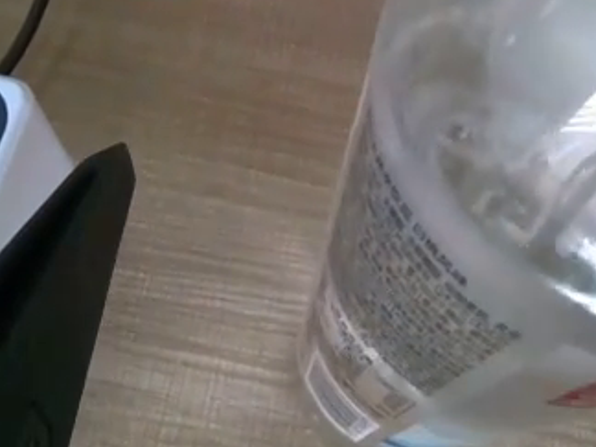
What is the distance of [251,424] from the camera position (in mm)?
184

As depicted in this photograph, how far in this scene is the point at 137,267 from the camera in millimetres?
200

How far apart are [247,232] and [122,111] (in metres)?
0.07

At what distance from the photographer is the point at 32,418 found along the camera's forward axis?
3.17 inches

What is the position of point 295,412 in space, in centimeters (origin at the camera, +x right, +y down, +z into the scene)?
(-0.1, 5.7, 18.6)

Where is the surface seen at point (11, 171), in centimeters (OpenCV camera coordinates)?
(-6.6, -1.2, 14.0)

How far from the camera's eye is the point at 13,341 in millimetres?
77

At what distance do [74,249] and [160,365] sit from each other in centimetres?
10.3

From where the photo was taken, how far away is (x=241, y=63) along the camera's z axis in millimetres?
240

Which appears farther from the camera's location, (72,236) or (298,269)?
(298,269)

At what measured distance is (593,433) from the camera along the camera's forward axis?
19.3 cm

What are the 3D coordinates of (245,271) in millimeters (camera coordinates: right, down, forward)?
(-17, 16, 204)

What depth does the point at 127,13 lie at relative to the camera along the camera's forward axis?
24.5 centimetres

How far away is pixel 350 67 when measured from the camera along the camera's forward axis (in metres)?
0.25

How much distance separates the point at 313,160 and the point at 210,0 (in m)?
0.09

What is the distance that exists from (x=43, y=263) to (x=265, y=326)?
11.6cm

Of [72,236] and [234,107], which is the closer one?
[72,236]

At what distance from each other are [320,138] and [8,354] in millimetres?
167

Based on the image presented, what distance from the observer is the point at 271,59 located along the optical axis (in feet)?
0.80

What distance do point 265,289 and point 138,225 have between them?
4.9cm
